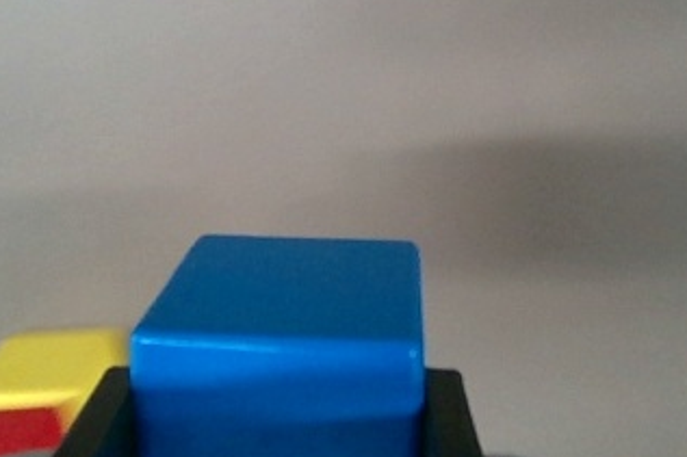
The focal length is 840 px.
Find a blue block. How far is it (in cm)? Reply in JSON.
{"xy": [280, 412], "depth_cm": 13.4}
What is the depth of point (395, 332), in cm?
13.6
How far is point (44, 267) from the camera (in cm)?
34.4
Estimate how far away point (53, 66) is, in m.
0.32
